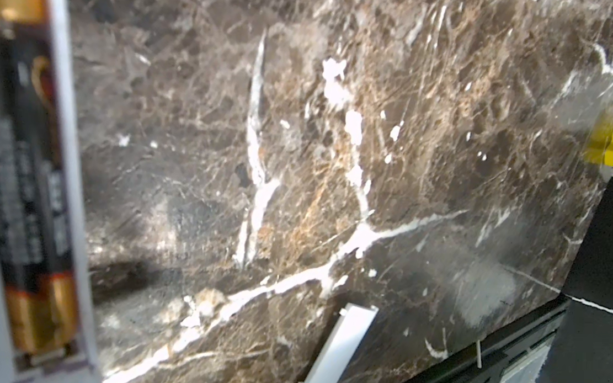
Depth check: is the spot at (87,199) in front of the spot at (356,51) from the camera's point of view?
yes

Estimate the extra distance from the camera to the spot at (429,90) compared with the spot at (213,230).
67 mm

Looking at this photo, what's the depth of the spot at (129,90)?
90 mm

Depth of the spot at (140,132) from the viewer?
95 mm

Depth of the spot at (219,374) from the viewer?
140 mm

